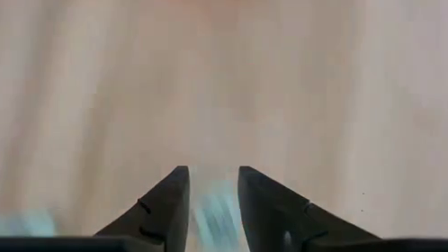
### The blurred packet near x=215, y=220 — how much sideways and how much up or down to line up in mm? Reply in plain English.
Jog 11 mm to the right and 79 mm down.

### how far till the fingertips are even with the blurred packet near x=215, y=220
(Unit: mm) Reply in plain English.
About 77 mm, forward only.

